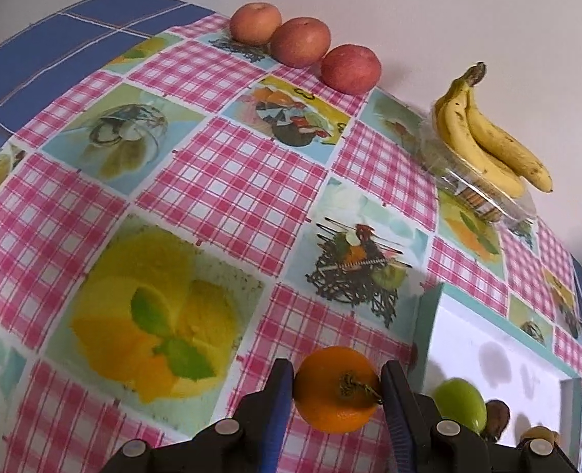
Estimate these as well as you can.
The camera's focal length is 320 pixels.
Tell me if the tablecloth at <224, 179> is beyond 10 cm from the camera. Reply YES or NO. YES
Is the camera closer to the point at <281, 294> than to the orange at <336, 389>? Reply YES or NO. NO
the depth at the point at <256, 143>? 28.5 cm
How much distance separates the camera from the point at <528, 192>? 35.3 cm
